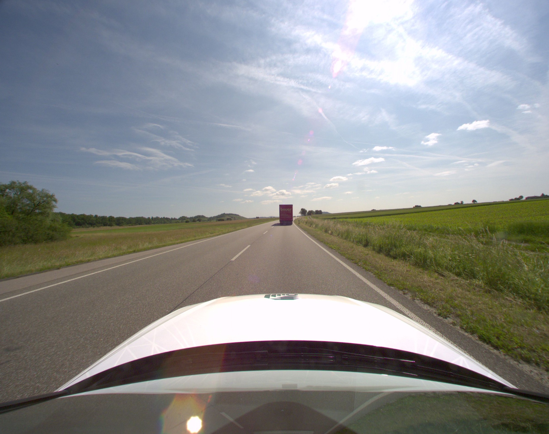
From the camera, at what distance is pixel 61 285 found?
5.09m

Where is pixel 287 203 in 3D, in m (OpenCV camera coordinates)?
(1.72, -2.35, 38.28)

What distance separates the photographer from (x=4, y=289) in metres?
4.90

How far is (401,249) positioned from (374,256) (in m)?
1.01

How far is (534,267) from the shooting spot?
4165 millimetres

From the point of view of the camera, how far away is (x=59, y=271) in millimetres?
6861

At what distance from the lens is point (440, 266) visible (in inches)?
226

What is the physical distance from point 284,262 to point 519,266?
18.1 feet

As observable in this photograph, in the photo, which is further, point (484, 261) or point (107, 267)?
point (107, 267)

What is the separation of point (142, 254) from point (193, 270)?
5173 millimetres

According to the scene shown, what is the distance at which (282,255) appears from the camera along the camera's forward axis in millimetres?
8150

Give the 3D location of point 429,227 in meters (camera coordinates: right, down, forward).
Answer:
(11.82, 0.93, 16.11)

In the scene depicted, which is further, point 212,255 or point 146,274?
point 212,255

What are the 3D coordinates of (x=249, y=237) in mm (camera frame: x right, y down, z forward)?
(-2302, 1669, 16224)

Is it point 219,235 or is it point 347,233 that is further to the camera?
point 219,235

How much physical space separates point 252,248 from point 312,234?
28.0ft

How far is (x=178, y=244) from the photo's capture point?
12957mm

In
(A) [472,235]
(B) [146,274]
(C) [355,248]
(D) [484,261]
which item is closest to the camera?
(D) [484,261]

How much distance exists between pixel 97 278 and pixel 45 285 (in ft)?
3.34

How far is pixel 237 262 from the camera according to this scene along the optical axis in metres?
6.97

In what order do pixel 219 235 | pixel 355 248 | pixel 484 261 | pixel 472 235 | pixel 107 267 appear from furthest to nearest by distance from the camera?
1. pixel 219 235
2. pixel 472 235
3. pixel 355 248
4. pixel 107 267
5. pixel 484 261

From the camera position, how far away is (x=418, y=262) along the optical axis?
257 inches

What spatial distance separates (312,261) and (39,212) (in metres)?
74.4
